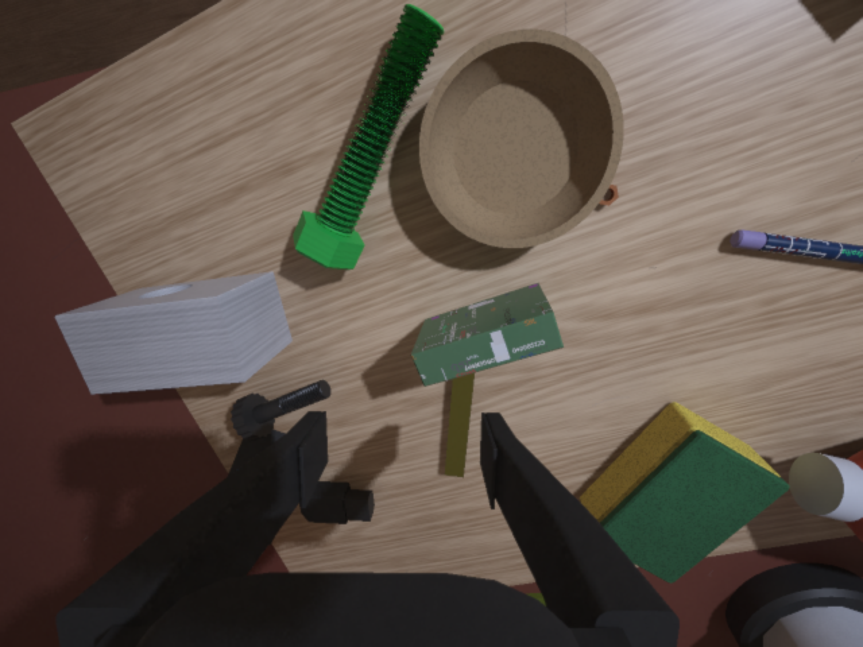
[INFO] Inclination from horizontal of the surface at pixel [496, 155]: 0 deg
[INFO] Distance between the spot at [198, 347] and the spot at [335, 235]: 86 mm
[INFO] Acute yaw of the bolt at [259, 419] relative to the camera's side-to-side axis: 25 deg
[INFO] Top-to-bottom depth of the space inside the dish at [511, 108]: 19 mm
